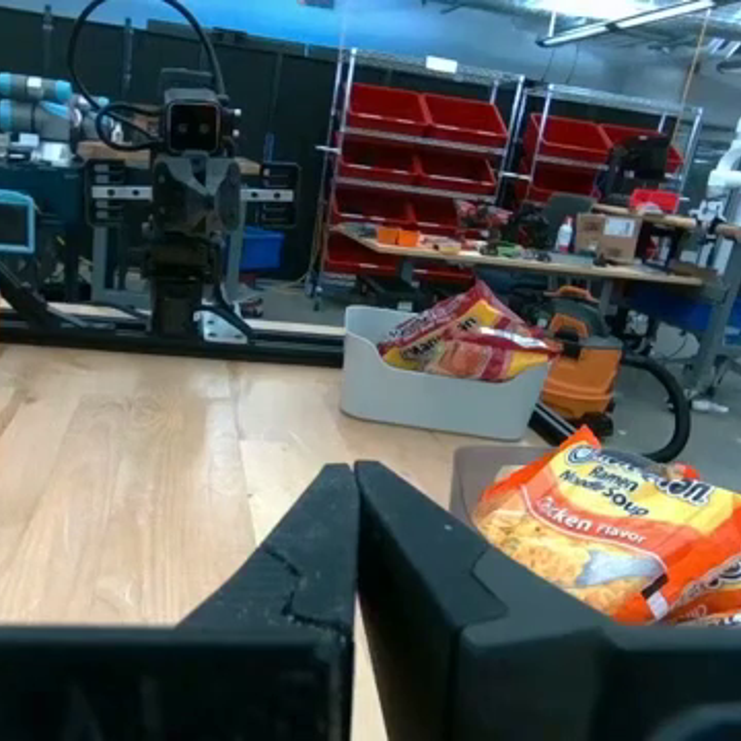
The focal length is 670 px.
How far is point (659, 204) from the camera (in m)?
3.57
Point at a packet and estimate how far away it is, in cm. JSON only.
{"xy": [624, 534], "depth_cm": 31.5}
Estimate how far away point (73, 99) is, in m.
2.68
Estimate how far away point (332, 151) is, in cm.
442.5
